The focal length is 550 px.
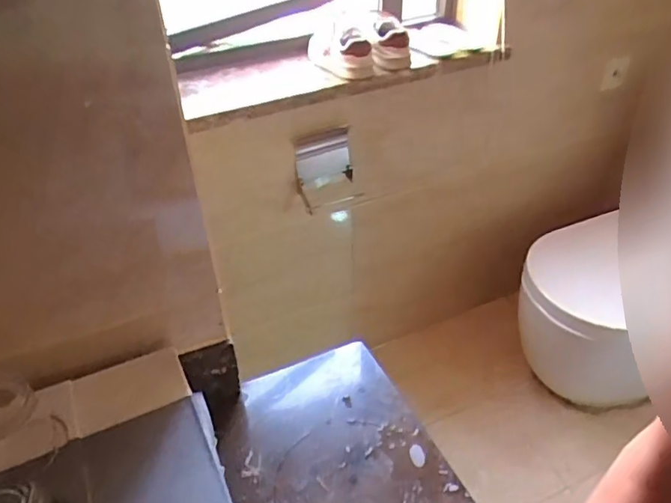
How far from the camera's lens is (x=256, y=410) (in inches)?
28.72

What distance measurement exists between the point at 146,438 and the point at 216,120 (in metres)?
0.581

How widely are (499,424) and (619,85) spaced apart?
35.43 inches

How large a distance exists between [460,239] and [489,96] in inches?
16.44

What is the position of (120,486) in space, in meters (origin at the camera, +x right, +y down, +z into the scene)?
(-0.210, 0.230, 0.534)

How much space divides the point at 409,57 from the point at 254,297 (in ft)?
2.202

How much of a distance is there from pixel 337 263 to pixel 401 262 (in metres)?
0.199

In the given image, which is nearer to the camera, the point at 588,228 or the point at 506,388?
the point at 588,228

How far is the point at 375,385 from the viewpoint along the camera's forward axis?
30.81 inches

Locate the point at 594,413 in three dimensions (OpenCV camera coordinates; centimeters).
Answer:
(65.5, 41.0, 140.6)

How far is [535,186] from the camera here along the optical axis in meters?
1.456

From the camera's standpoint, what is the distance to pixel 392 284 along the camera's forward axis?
58.59 inches

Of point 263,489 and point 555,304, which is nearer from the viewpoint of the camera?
point 263,489

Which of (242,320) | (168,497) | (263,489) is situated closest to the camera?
(168,497)

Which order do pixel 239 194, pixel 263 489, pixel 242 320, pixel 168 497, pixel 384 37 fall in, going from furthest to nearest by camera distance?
pixel 242 320, pixel 239 194, pixel 384 37, pixel 263 489, pixel 168 497

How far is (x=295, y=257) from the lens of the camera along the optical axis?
130.3 cm

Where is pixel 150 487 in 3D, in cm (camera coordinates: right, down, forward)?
(-18.1, 23.2, 53.6)

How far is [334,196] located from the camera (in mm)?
1182

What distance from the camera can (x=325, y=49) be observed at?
1.106 meters

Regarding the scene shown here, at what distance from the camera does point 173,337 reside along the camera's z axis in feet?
2.230

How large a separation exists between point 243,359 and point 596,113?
3.600 feet

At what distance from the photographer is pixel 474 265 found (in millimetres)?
1568

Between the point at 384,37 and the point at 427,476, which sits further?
the point at 384,37
